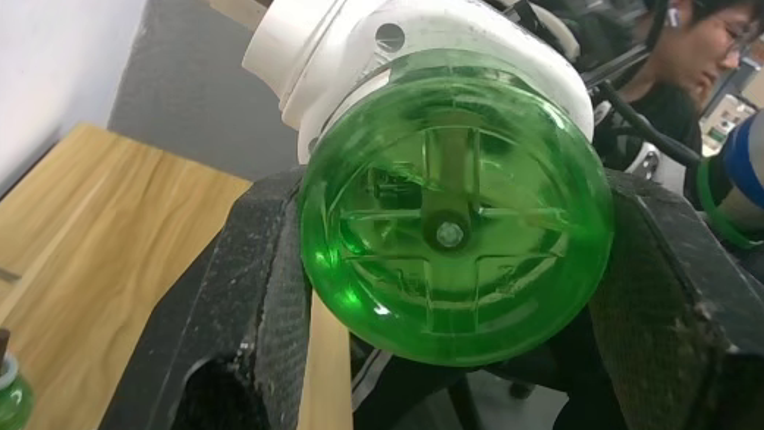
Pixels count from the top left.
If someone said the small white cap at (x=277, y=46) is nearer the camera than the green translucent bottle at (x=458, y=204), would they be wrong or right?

wrong

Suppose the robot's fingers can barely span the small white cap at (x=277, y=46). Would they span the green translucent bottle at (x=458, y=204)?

no

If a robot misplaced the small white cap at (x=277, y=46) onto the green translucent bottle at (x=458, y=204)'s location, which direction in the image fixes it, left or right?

left

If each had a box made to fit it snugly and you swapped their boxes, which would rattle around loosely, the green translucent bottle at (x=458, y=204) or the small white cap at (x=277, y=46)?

the small white cap

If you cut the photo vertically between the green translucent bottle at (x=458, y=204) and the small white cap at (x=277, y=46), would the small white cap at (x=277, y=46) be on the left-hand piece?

yes

